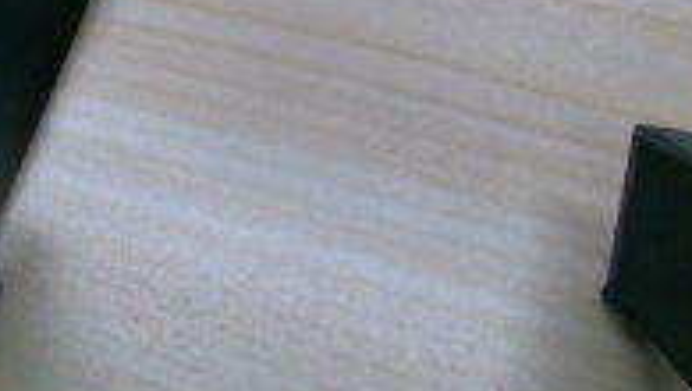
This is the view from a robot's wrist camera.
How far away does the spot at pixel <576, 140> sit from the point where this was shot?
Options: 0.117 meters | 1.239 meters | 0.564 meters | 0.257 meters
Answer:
0.117 meters
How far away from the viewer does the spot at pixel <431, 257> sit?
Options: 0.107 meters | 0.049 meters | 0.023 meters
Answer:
0.107 meters
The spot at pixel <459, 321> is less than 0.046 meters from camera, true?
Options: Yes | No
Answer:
No
